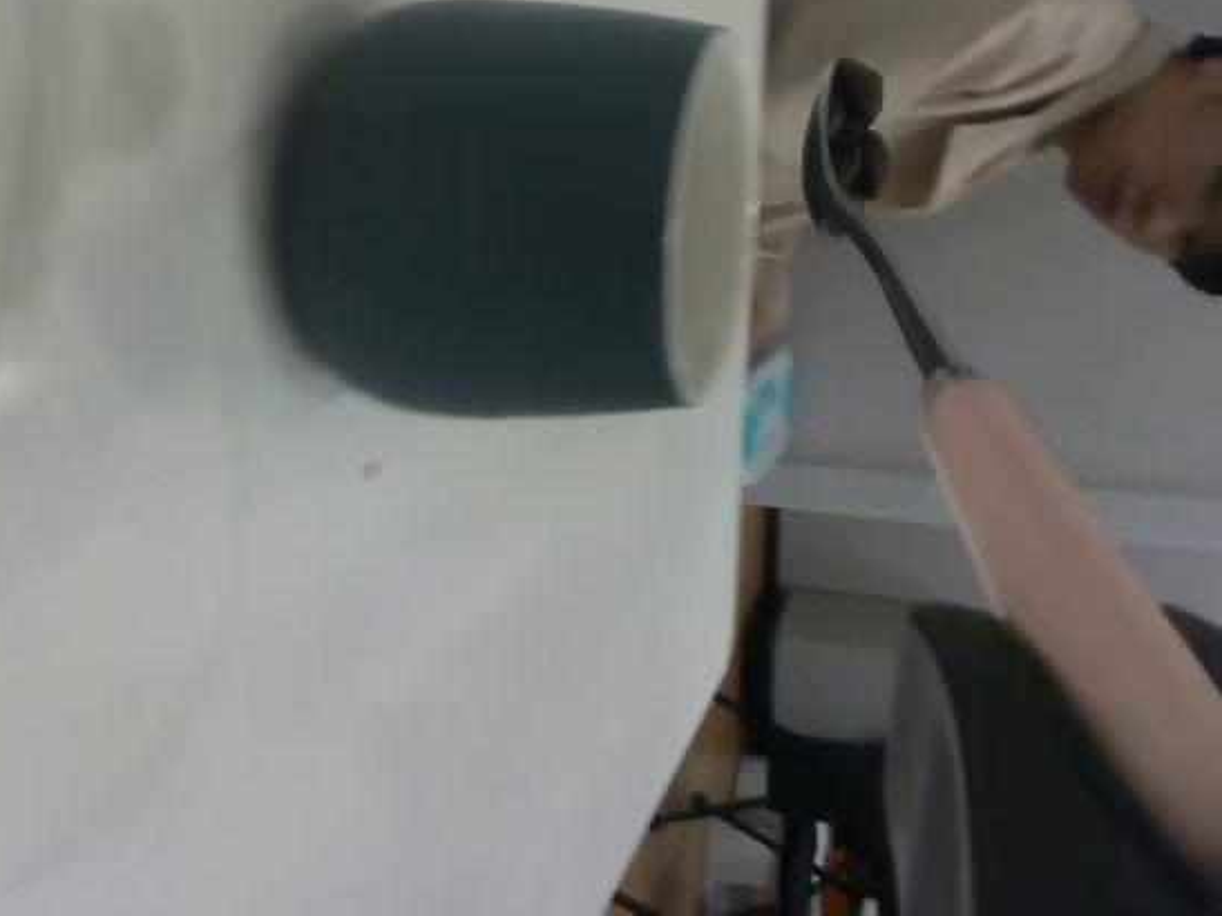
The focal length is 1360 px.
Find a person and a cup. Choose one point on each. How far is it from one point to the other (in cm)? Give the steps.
Person: pixel (977, 45), depth ≈ 105.0 cm
Cup: pixel (485, 204), depth ≈ 26.3 cm
Difference across the image ≈ 42.1 cm
Depth difference = 105.0 - 26.3 = 78.7 cm
Total distance = √(difference across the image² + depth difference²) = √(42.1² + 78.7²) = 89.3 cm
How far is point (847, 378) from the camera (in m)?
1.613
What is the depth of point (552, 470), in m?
0.490
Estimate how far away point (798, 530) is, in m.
5.312
